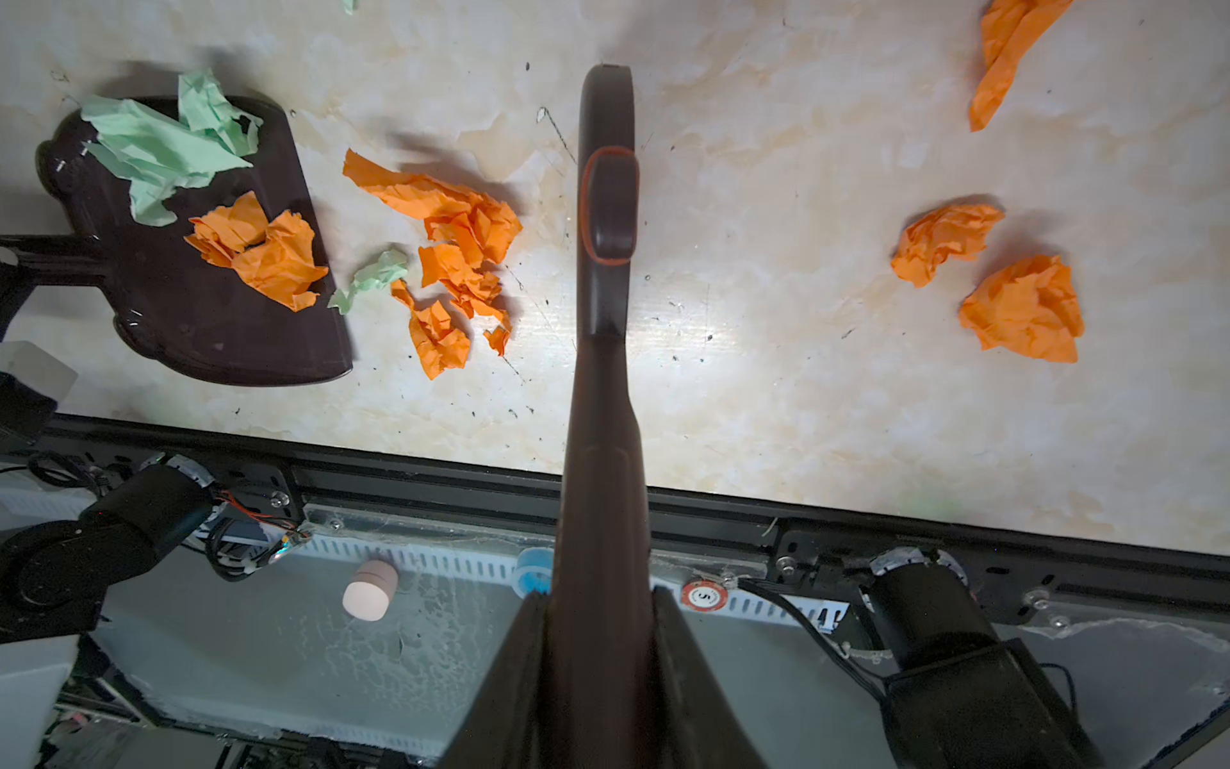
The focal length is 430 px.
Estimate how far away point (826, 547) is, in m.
0.33
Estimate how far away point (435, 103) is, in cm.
23.2
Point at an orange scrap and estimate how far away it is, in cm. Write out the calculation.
Pixel: (1022, 311)
Opposite edges: (971, 294), (1080, 313)
Apparent size = √((1080 − 971)² + (313 − 294)²) = 111 px
Physical size ≈ 5.8 cm
Distance = focal length × physical size ÷ apparent size = 430 × 5.8 ÷ 111 = 22.5 cm
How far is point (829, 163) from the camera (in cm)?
22.2
